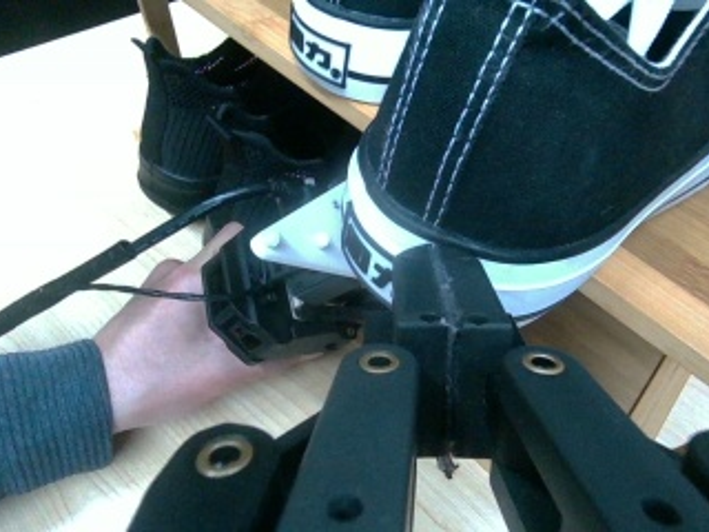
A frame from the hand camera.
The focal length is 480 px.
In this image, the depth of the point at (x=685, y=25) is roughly 10 cm.
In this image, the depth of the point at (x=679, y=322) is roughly 14 cm.
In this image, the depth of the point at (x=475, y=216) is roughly 11 cm.
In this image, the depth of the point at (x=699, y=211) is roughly 18 cm.
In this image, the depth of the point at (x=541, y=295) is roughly 12 cm.
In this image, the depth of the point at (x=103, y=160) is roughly 42 cm.
